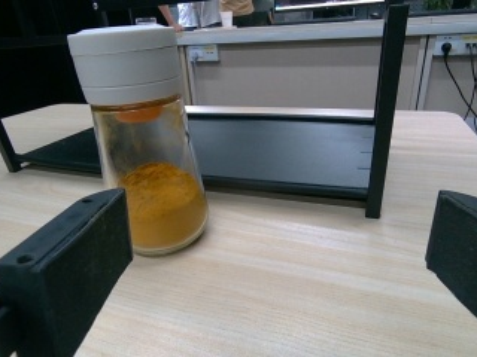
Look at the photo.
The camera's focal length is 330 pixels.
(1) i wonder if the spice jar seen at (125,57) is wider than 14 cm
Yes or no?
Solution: no
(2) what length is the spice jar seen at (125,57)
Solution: 16.5 cm
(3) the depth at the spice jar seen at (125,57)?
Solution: 20.0 cm
